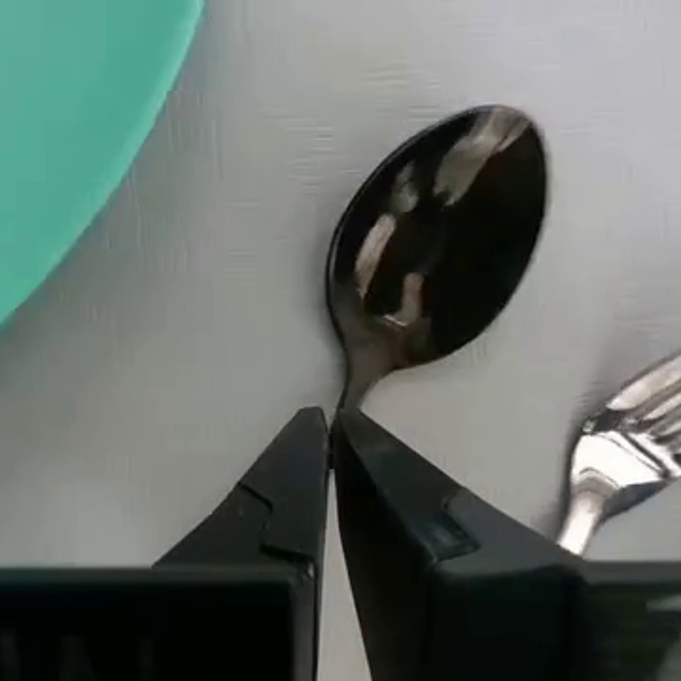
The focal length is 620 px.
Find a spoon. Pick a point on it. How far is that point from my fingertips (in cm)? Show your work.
Where the fingertips would meet: at (346, 444), depth: about 10.9 cm
Spoon: at (436, 233), depth: about 12.0 cm
Forward = object depth - fingertip depth = 12.0 - 10.9 = 1.1 cm
Right of the fingertips: about 1.9 cm
Down from the fingertips: about -3.9 cm
Distance = sqrt(forward^2 + right^2 + down^2) = sqrt(1.1^2 + 1.9^2 + (-3.9)^2) = 4.5 cm
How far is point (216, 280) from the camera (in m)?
0.12
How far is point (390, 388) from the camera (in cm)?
12.9
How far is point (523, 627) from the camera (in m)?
0.04
